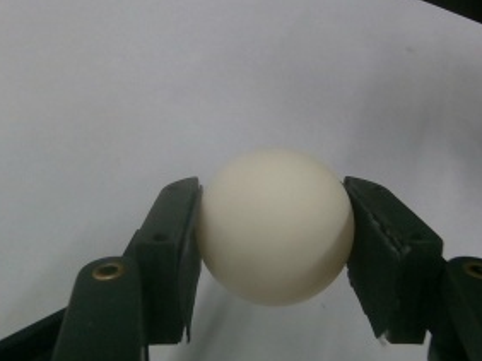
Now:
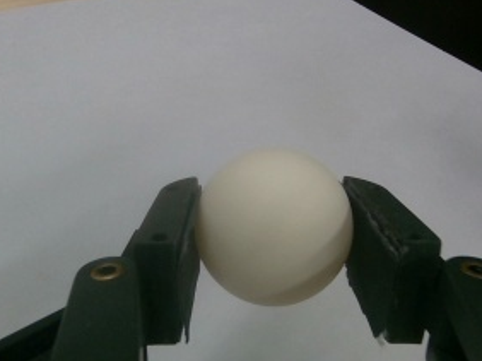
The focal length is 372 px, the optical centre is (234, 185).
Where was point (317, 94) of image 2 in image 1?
[64, 54]
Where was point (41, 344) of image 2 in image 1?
on the gripper
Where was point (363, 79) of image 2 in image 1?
[150, 12]
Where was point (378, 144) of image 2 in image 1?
[162, 113]
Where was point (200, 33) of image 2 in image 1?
out of view
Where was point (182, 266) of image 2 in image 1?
on the gripper
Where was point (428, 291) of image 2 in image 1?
on the gripper
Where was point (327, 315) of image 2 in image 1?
out of view
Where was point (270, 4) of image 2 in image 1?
out of view
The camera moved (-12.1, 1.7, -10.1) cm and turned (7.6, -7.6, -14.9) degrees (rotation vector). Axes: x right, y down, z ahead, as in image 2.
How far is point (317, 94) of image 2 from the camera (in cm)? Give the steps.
Same point in image 1: (64, 54)
Lens distortion: small
Corrected for the turn = (64, 54) rotated by (-7.6, 7.6, 14.9) degrees = (155, 82)
Disparity in x = 155 - 317 = -162 px
Pixels from centre = 155 - 234 = -79 px
Depth = (focal length * move right - pixels from centre * move ahead) / disparity = (372 * (-12.1) - (-79) * (-10.1)) / (-162) = (-4501.2 - 797.9) / (-162) = -5299.1 / (-162) = 32.7 cm
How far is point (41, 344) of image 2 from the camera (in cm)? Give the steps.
Same point in image 1: it moves with the camera, so can't triangulate
Estimated depth ~ 6.5 cm
